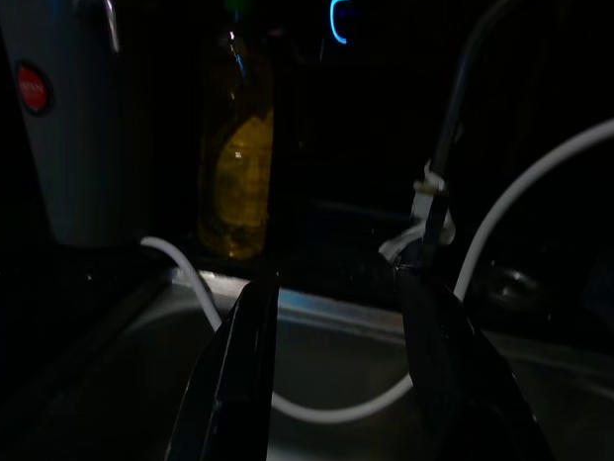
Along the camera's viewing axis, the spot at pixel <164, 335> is 39.2 cm out.
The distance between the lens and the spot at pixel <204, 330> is 41.4 cm.
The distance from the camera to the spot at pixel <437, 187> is 38.5 cm.
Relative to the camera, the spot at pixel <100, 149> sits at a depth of 37.5 cm.
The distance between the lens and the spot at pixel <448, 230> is 36.8 cm.
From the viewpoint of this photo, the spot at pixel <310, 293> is 41.8 cm away.
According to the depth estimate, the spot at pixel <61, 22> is 32.1 cm from the camera.
